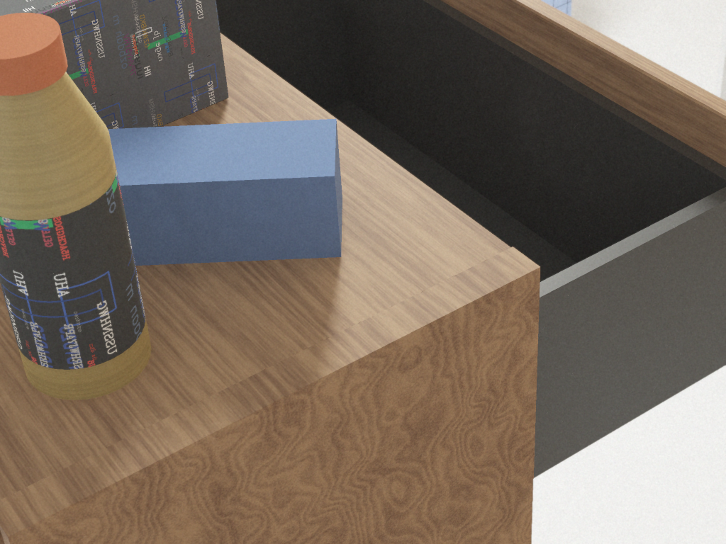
- Which one is more distant from the lens: the block seen at [231, 191] or the bottle seen at [63, 225]? Answer in a sentence.
- The block is the more distant one.
- In this picture, how far from the camera is the surface at [703, 373]? A rough figure will do. Tell me briefly.
- Looks like 72 cm.
- From the camera, how far is the surface at [134, 72]? A rough figure will do. Tell me briefly.
- 62 cm, roughly.
- Compute the depth of the surface at [628, 8] in camera coordinates. A rough figure will do. Tell me briefly.
- Somewhere near 367 cm.
